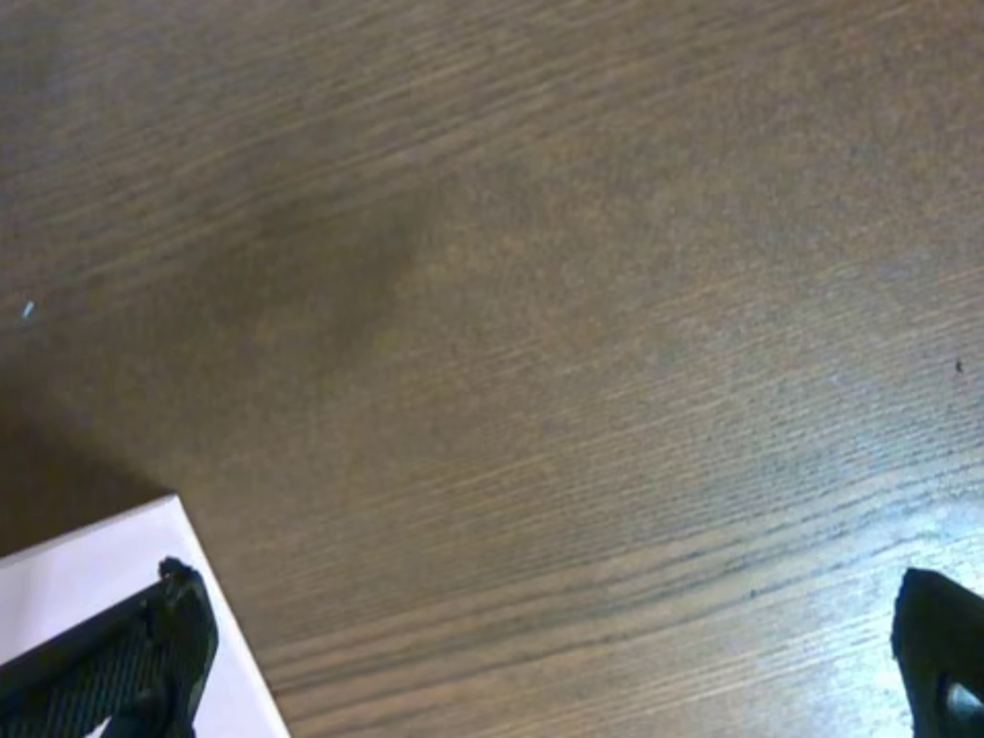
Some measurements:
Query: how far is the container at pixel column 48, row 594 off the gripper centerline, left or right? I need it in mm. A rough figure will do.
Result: left 169
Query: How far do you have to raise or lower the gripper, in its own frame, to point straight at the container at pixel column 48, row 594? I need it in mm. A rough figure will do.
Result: down 96
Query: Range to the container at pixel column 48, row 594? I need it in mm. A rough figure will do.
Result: 229
